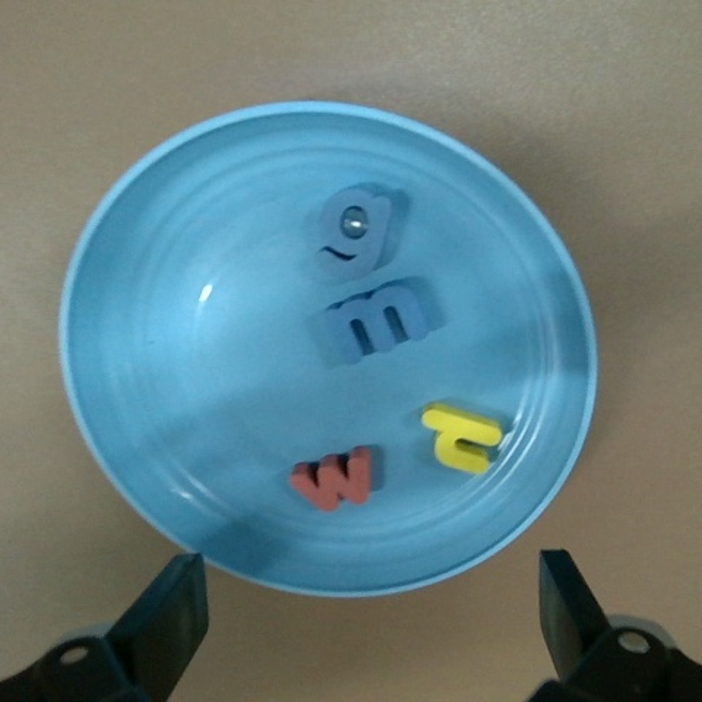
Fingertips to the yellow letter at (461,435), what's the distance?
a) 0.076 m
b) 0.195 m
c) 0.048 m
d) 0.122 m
a)
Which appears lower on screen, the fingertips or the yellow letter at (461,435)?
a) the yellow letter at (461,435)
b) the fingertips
b)
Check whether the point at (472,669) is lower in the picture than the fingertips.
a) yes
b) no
a)
